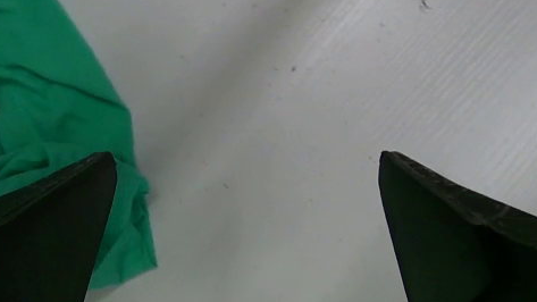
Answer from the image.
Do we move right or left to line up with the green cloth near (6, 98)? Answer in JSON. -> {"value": "left"}
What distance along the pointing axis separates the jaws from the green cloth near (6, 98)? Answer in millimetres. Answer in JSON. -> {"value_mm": 115}
